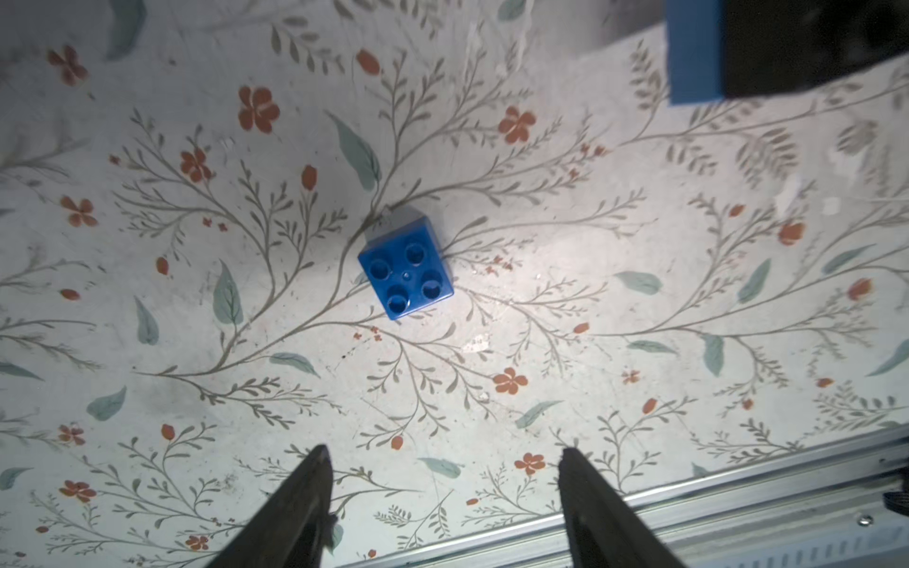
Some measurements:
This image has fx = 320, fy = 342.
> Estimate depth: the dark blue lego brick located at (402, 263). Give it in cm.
13.2 centimeters
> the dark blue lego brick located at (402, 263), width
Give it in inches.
1.2 inches
